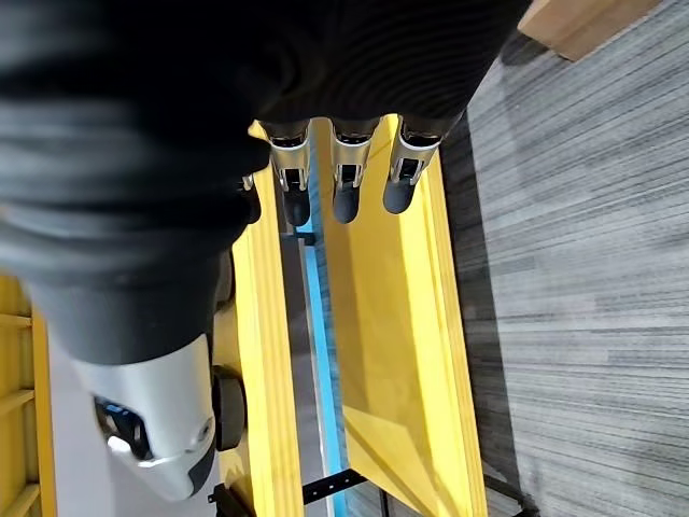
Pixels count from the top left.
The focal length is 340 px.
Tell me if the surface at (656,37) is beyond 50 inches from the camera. no
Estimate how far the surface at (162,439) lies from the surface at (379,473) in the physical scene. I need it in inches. 34.9
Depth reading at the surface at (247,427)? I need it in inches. 19.1
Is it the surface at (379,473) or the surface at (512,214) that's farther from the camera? surface at (379,473)
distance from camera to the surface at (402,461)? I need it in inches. 29.2
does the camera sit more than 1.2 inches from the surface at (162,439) yes
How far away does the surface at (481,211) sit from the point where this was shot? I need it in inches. 28.7
